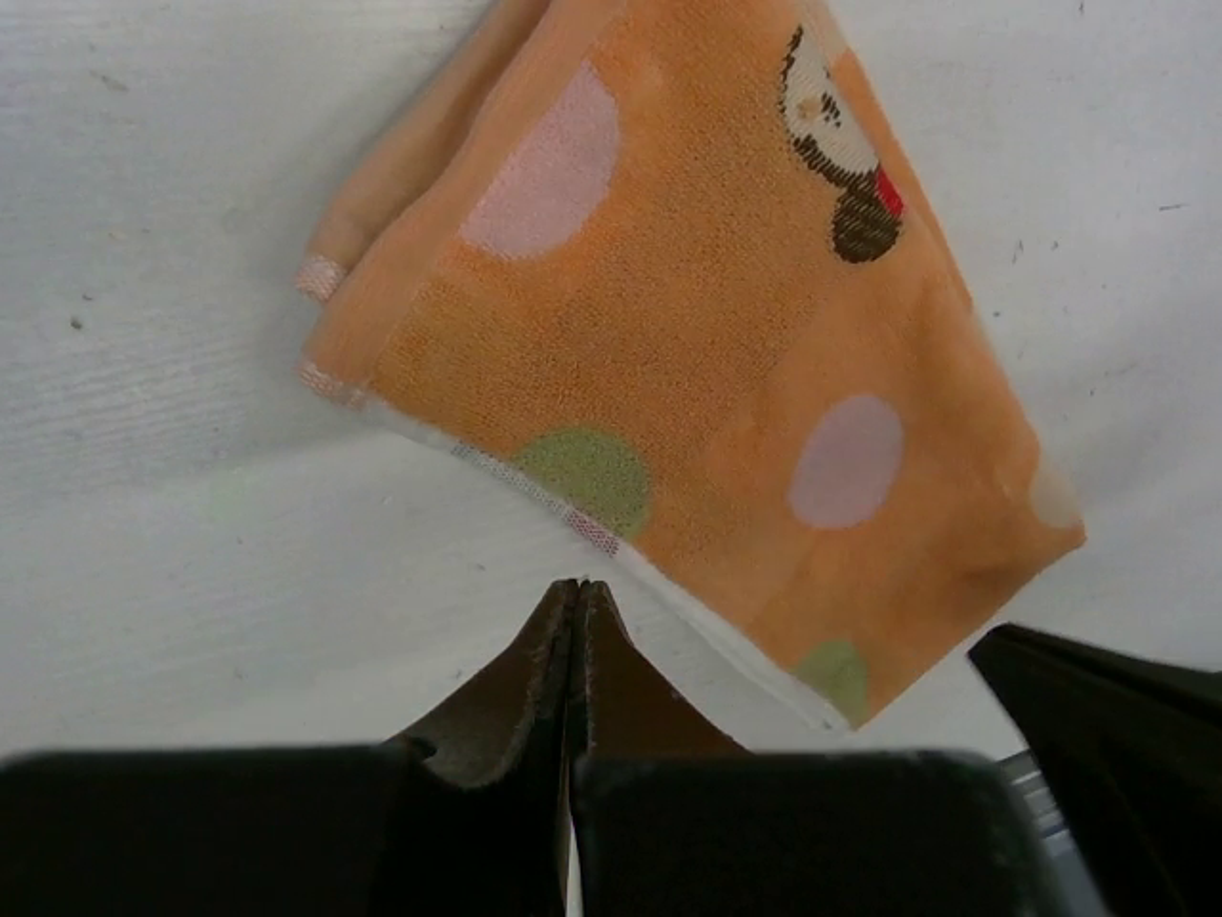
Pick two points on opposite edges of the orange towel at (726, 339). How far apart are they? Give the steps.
Real span ~ 14.2 cm
Edges: (600, 543), (875, 102)
Apparent span = sqrt((875 - 600)**2 + (543 - 102)**2) = 520 px
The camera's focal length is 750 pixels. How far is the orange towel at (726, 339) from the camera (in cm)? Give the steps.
Distance from the camera = focal length * real span / apparent span = 750 * 14.2 / 520 = 20.5 cm
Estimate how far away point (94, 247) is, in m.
0.153
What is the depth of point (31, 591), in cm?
17.9
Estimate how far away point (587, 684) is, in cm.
9.2
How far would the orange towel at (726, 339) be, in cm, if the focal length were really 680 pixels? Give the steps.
Distance from the camera = focal length * real span / apparent span = 680 * 14.2 / 520 = 18.6 cm
